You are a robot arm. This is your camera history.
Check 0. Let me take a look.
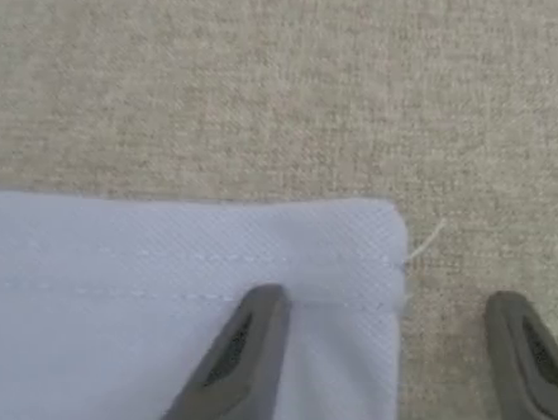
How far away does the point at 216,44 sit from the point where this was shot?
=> Close to 0.127 metres.
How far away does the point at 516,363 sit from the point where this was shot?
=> It's 0.088 metres away.
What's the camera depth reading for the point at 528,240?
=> I'd say 0.108 metres.
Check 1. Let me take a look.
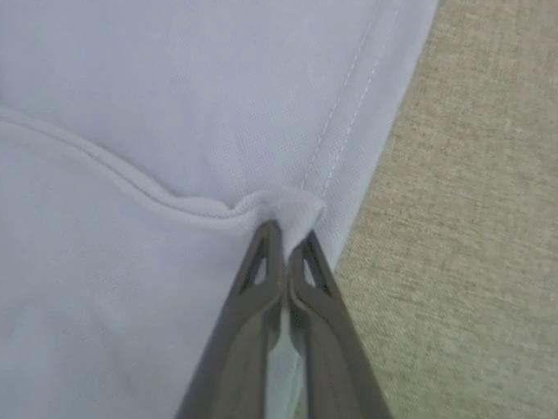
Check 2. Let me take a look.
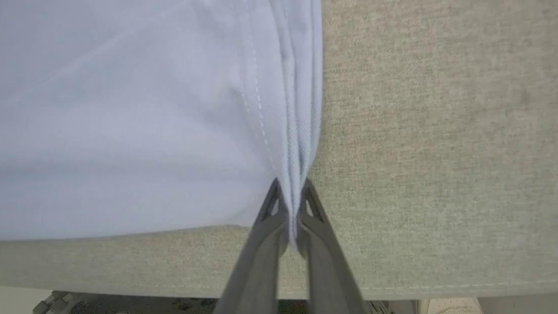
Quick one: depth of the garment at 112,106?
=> Roughly 0.126 metres from the viewpoint.
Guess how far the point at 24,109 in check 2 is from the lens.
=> Roughly 0.136 metres from the viewpoint.
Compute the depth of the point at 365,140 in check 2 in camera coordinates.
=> Depth: 0.106 metres.
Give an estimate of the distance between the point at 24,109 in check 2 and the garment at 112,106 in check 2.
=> About 0.059 metres, straight-line.
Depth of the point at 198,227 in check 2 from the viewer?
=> 0.138 metres, roughly.
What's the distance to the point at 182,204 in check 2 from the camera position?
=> 0.136 metres.
